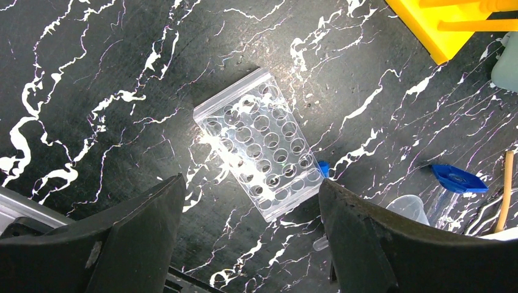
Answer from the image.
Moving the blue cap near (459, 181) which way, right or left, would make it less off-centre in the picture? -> Left
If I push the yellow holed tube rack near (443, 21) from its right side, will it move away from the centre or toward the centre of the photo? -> Toward the centre
